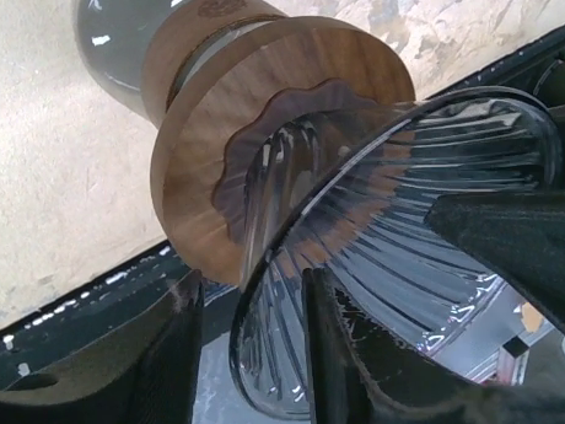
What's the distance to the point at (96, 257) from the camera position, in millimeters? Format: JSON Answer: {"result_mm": 336}
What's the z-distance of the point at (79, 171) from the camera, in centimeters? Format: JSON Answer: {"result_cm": 29.6}
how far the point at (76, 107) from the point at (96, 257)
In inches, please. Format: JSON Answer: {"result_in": 4.1}
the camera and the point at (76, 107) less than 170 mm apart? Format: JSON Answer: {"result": false}
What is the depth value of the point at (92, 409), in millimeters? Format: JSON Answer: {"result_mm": 62}
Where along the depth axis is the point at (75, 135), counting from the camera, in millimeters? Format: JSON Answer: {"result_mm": 283}
